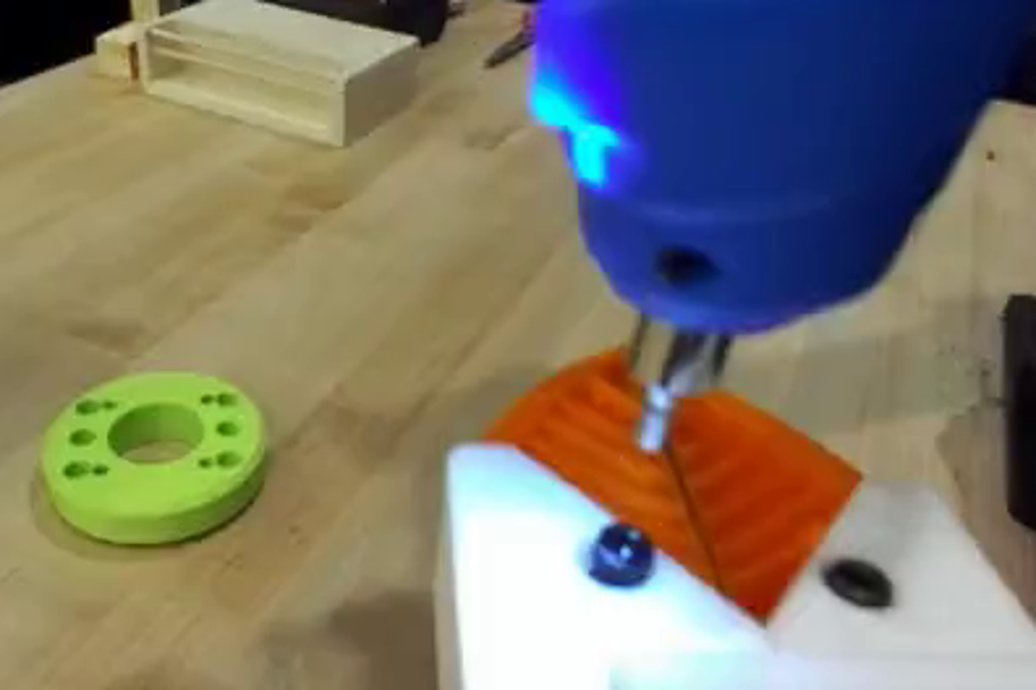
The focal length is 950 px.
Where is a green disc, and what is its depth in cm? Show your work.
Position in the image: (134, 500)
Edges: (43, 458), (262, 458)
Size in the image = 262 - 43 = 219 px
Actual size ~ 8.4 cm
Distance from the camera = focal length * actual size / size in the image = 950 * 8.4 / 219 = 36.4 cm
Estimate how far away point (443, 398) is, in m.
0.448
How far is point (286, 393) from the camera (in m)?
0.445
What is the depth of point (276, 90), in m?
0.695
